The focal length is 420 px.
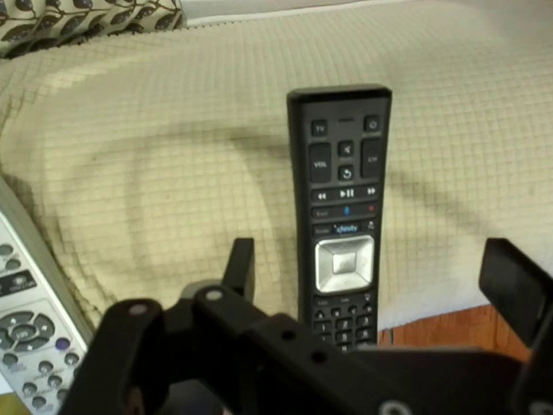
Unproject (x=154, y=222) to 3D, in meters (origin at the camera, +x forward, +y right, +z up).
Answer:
(0.239, -0.069, -0.009)

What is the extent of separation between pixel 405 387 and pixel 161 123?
21.2cm

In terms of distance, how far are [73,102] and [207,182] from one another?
101mm

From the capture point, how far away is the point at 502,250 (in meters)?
0.143

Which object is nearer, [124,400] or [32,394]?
[124,400]

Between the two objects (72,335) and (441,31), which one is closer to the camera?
(72,335)

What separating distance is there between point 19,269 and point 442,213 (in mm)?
236

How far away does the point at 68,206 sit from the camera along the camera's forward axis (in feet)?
0.773

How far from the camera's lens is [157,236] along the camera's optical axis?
24.0 cm

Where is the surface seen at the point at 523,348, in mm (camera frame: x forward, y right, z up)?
(1242, 737, -420)

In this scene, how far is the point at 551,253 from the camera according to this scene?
28.8 centimetres

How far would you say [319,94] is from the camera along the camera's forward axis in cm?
20.0

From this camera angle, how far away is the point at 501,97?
27.4 centimetres

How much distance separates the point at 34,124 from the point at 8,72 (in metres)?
0.060

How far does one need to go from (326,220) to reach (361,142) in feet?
0.144

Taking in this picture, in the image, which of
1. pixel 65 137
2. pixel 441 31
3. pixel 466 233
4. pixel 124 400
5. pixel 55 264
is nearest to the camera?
pixel 124 400

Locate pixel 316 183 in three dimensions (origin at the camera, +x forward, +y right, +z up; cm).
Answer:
(21.3, 2.0, 1.2)

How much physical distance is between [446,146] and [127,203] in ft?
0.636

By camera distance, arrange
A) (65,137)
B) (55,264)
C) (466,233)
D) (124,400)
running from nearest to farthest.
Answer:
(124,400), (55,264), (65,137), (466,233)

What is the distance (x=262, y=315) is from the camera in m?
0.100

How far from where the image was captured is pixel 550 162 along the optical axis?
0.878 feet

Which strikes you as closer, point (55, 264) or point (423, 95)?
point (55, 264)

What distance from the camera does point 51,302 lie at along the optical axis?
21.7 centimetres
